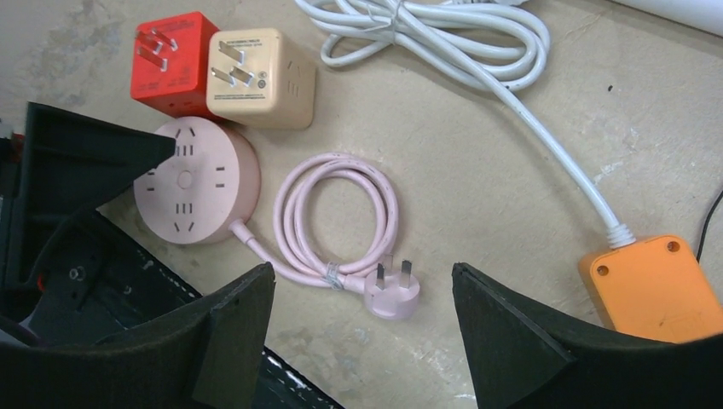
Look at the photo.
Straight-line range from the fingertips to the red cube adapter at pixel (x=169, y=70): 216 millimetres.
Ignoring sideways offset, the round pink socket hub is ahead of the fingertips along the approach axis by 121 millimetres.
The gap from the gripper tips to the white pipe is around 242 millimetres.
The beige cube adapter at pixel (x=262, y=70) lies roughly 162 millimetres from the fingertips.
